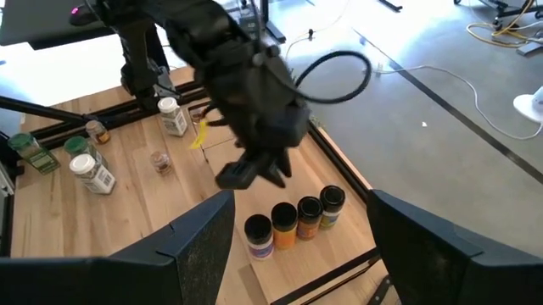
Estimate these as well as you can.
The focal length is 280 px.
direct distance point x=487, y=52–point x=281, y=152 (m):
2.86
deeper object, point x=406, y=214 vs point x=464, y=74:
point x=464, y=74
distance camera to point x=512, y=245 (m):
1.36
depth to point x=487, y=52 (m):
2.40
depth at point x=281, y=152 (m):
0.42
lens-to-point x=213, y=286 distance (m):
0.08
